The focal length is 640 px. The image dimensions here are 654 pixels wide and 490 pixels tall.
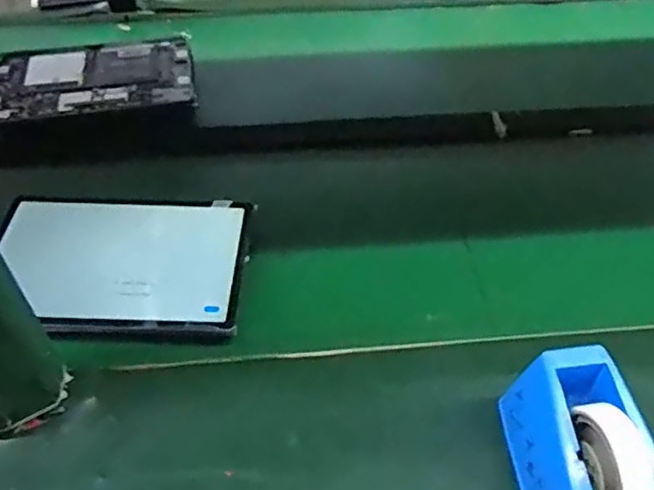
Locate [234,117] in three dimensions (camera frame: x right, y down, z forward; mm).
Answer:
(-119, -164, 830)

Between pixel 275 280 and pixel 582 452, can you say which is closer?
pixel 582 452

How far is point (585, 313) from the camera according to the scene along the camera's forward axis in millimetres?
678

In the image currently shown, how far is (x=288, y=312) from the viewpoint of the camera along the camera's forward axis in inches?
25.48

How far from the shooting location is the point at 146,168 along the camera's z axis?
0.79 m

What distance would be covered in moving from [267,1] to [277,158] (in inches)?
16.12

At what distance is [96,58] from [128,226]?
34.0 cm

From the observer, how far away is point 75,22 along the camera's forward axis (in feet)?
3.42

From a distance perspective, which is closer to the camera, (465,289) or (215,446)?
(215,446)

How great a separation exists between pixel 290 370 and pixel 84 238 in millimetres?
272

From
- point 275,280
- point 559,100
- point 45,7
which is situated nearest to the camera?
point 275,280

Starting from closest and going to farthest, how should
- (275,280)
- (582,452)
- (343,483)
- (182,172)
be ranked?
(582,452) < (343,483) < (275,280) < (182,172)

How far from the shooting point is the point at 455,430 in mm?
519

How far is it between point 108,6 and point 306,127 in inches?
18.23

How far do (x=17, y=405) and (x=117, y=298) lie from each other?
0.475 feet

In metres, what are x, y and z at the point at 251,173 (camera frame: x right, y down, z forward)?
(-0.092, -0.086, 0.782)

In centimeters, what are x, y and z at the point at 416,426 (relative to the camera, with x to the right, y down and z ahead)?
(7.3, 14.9, 52.3)

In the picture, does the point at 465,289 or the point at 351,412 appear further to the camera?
the point at 465,289

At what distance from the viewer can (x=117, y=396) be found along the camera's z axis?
21.34 inches

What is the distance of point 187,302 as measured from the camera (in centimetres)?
62.1

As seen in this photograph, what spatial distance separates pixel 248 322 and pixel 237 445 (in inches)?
5.70

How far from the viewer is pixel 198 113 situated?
822 millimetres

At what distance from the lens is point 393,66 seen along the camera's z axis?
0.88 m
